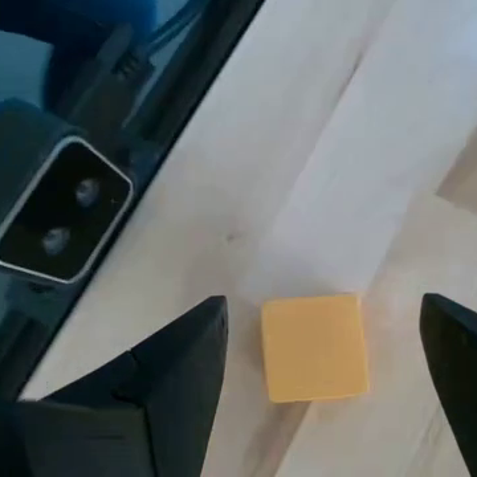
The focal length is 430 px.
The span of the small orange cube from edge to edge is 3.1 centimeters.
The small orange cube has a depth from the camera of 12.7 centimeters.
